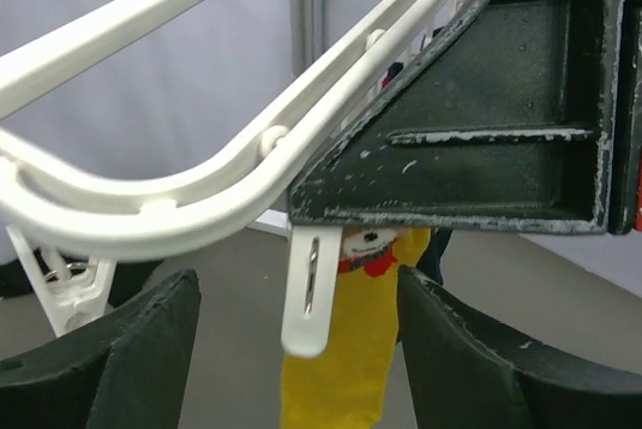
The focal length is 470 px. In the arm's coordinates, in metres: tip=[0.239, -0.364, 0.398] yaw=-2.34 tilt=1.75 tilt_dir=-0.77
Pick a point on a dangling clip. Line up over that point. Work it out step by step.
Dangling clip: at (309, 289)
Going straight down, the gripper lands at: (295, 278)
Offset right in the image: about 0.003 m
Offset up in the image: about -0.005 m
Image right, in the arm's axes = (cos(yaw), sin(yaw)) = (cos(-2.34), sin(-2.34)) = (-0.696, -0.718)
Image up, in the arm's axes = (-sin(yaw), cos(yaw)) = (0.718, -0.696)
Move = offset right * image right + offset up * image up = 0.003 * (-0.696, -0.718) + (-0.005) * (0.718, -0.696) = (-0.006, 0.001) m
Goal = tip + move = (0.239, -0.364) + (-0.006, 0.001) = (0.233, -0.363) m
Length of the move = sqrt((-0.006)^2 + 0.001^2) = 0.006 m
Lined up before moving (within 0.02 m)? 0.006 < 0.02, so yes
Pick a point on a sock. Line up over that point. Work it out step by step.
Sock: at (349, 368)
Going straight down, the gripper lands at: (295, 278)
Offset right in the image: about 0.028 m
Offset up in the image: about 0.076 m, after correcting for the viewing angle (in raw pixels, the point is below the landing spot)
Image right, in the arm's axes = (cos(yaw), sin(yaw)) = (cos(-2.34), sin(-2.34)) = (-0.696, -0.718)
Image up, in the arm's axes = (-sin(yaw), cos(yaw)) = (0.718, -0.696)
Move = offset right * image right + offset up * image up = 0.028 * (-0.696, -0.718) + 0.076 * (0.718, -0.696) = (0.035, -0.073) m
Goal = tip + move = (0.239, -0.364) + (0.035, -0.073) = (0.274, -0.437) m
Length of the move = sqrt(0.035^2 + (-0.073)^2) = 0.081 m
Lined up before moving (within 0.02 m)? 0.081 >= 0.02, so no
